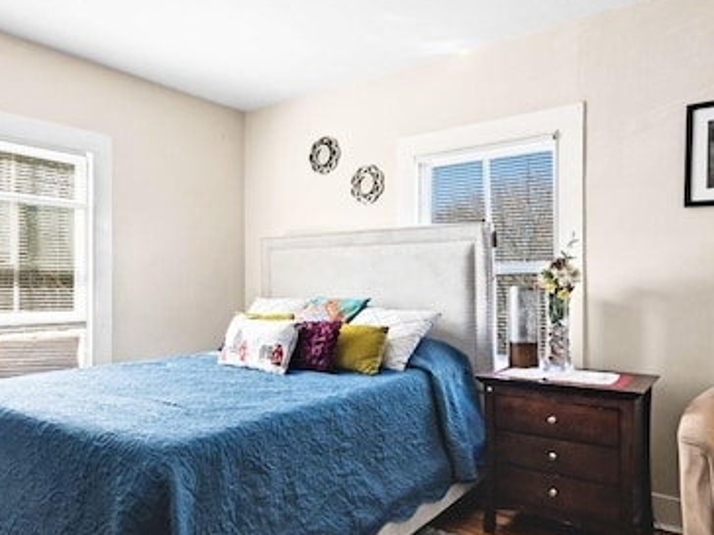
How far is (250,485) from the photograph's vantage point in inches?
64.4

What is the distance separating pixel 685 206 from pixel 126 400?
2.64 m

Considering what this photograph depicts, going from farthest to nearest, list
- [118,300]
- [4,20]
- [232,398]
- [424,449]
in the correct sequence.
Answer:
[118,300], [4,20], [424,449], [232,398]

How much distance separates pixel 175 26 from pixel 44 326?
1903 millimetres

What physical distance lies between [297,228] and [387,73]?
1256mm

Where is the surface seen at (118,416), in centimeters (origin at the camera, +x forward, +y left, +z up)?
(176, 77, -48)

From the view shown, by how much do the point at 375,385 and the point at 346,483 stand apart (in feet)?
1.65

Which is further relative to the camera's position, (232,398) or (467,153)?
(467,153)

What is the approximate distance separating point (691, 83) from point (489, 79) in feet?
3.36

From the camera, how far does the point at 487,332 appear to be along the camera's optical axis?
3.19m

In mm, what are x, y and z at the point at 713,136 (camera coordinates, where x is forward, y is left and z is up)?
(2760, -1624, 593)

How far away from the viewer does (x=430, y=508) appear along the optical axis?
2.55 meters

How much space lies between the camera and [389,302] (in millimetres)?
3444

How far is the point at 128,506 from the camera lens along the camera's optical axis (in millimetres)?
1359

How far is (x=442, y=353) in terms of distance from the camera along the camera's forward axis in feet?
9.72

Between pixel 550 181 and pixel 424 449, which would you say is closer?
pixel 424 449

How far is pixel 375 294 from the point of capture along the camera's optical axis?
3516 millimetres

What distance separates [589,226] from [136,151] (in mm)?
2867

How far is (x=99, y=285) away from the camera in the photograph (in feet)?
11.6

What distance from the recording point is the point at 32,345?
312 centimetres

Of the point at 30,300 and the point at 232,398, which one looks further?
the point at 30,300

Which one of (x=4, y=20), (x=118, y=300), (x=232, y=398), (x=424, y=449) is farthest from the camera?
(x=118, y=300)

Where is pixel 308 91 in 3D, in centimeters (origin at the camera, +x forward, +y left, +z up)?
(418, 36, 127)
